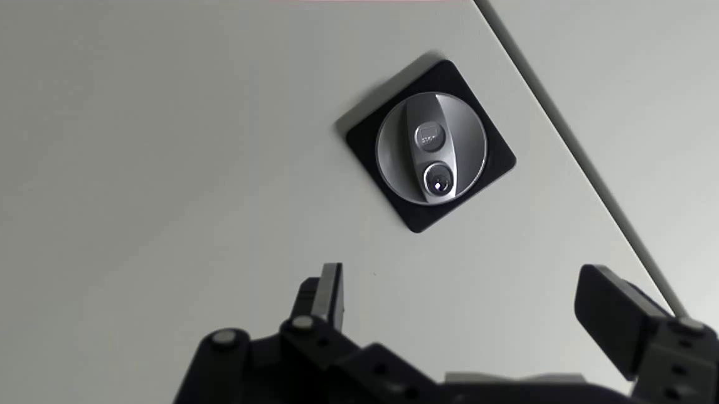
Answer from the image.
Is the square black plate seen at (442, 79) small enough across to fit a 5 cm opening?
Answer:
no
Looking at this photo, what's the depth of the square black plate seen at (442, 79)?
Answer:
28.1 cm
